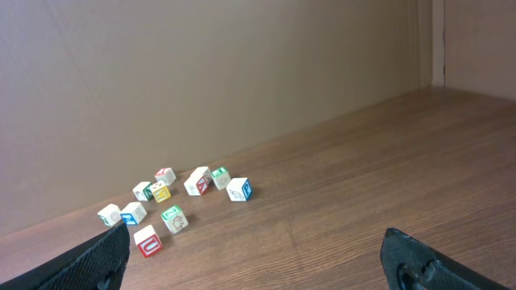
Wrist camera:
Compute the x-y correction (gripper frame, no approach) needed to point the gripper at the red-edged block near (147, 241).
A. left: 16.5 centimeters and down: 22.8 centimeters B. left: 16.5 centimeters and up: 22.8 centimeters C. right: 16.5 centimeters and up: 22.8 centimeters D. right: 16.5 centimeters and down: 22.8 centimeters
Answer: A
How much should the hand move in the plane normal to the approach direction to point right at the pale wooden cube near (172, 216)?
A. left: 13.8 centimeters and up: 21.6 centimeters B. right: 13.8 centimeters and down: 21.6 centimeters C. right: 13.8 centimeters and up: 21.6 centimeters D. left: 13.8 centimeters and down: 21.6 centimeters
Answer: D
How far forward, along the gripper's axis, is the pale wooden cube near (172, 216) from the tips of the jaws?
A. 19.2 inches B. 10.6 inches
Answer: B
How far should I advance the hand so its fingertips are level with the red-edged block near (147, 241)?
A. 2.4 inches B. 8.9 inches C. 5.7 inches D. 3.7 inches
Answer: B
